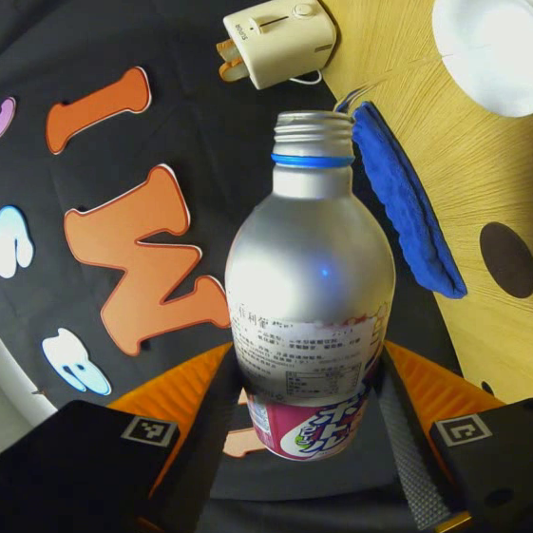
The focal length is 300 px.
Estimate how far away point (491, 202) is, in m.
0.262
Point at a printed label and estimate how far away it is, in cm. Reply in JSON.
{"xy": [303, 359], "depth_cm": 9.2}
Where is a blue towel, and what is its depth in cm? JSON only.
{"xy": [388, 164], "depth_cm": 43.3}
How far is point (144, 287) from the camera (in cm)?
52.3
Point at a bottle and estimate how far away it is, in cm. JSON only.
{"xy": [312, 259], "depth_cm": 8.8}
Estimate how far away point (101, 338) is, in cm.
53.8
